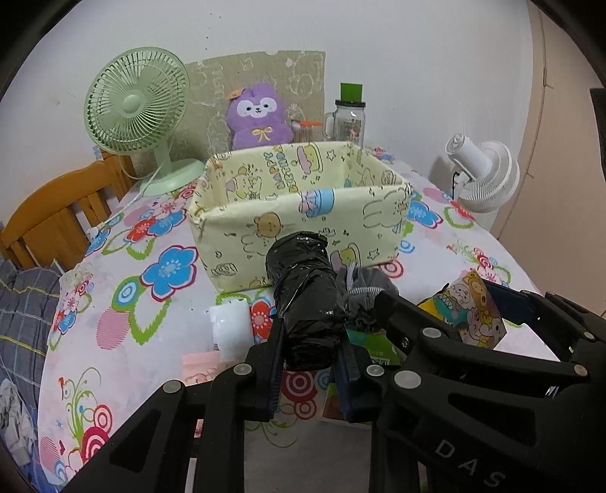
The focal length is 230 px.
Does the black plastic roll have a width smaller than 0.02 meters? Yes or no?
Answer: No.
With the green fan as reference, answer right or left: where is the black plastic roll in the image?
Answer: Right.
The green fan is the target. Does the black plastic roll need to go farther from the camera or closer to it to reach it? Answer with one word.
Answer: Farther.
